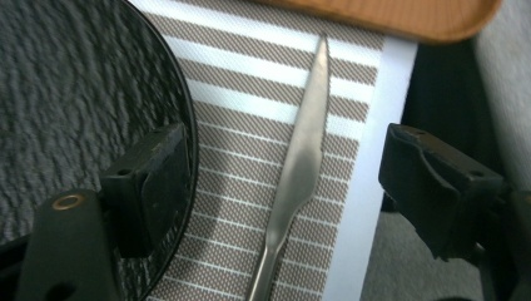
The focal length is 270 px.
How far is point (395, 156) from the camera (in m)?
0.095
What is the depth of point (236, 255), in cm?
15.3
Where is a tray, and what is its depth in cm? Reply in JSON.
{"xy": [401, 15], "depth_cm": 15.7}
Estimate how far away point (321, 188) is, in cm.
15.5
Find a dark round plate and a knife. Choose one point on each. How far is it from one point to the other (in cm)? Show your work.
Dark round plate: at (69, 88), depth ≈ 15.0 cm
Knife: at (303, 156), depth ≈ 15.3 cm
Difference in the image plane ≈ 13.6 cm
Depth difference = 15.3 − 15.0 = 0.3 cm
Distance = √(difference in the image plane² + depth difference²) = √(13.6² + 0.3²) = 13.6 cm
